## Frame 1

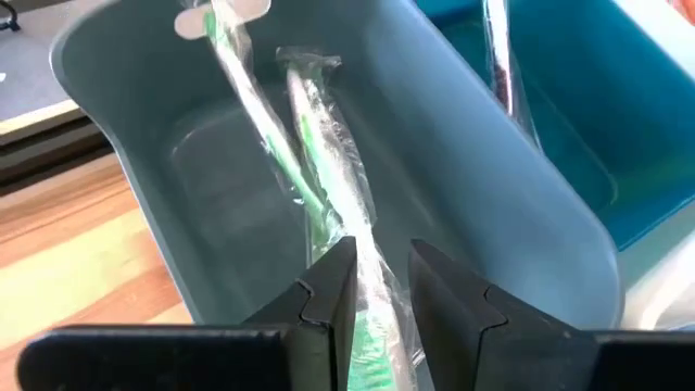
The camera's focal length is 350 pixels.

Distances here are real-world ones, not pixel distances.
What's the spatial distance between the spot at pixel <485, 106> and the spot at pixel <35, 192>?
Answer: 0.223 metres.
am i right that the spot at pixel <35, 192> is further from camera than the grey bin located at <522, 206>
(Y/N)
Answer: Y.
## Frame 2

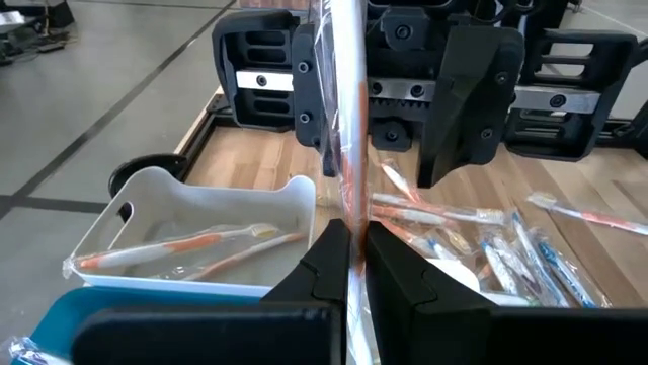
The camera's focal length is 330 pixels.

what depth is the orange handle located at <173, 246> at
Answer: 0.304 metres.
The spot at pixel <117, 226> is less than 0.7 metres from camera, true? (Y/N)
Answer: Y.
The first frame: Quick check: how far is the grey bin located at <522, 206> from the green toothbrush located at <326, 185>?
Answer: 0.086 metres.
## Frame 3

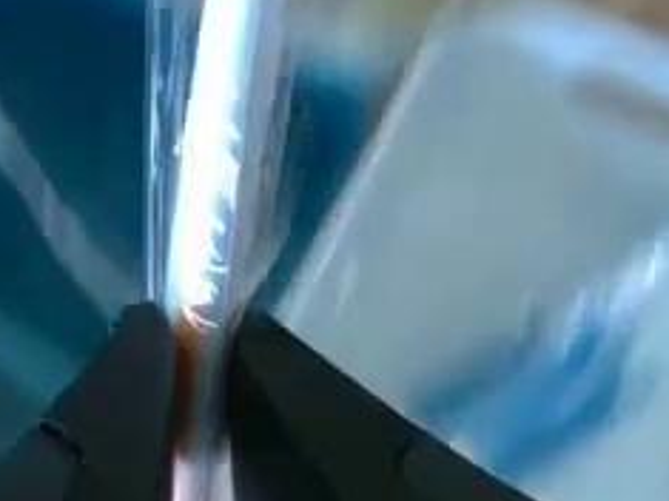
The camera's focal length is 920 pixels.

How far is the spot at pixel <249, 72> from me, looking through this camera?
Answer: 0.095 metres.
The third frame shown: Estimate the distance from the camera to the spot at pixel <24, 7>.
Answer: 0.370 metres.
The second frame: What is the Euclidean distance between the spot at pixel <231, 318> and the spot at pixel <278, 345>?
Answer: 0.006 metres.
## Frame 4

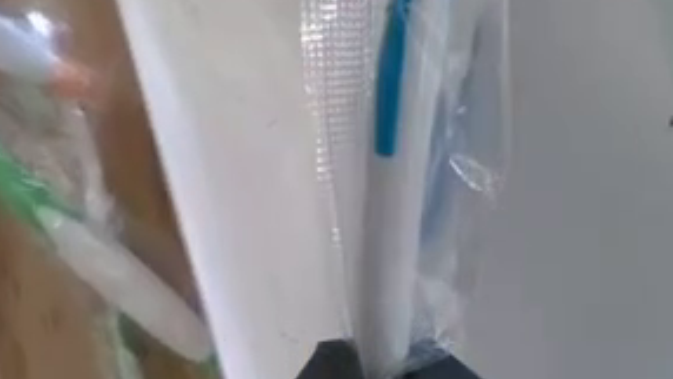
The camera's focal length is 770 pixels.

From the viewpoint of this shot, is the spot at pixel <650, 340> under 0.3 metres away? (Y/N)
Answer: Y.
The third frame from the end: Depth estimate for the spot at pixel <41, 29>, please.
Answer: 3.284 metres.
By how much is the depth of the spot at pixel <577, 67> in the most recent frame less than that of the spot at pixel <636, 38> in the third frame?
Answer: 0.173 metres.
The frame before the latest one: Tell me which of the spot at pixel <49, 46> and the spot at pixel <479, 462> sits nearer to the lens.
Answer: The spot at pixel <479, 462>.
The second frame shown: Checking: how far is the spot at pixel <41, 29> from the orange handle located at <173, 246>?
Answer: 4.361 metres.
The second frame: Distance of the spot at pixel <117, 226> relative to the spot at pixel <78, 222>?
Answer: 1.542 metres.
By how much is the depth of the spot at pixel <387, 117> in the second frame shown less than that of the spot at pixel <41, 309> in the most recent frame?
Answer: 0.051 metres.
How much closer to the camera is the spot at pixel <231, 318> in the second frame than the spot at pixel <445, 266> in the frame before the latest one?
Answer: 0.309 metres.
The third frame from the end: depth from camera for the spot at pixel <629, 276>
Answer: 0.362 metres.
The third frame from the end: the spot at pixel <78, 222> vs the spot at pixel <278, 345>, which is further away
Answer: The spot at pixel <78, 222>.
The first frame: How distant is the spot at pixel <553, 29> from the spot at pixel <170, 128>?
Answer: 0.255 metres.
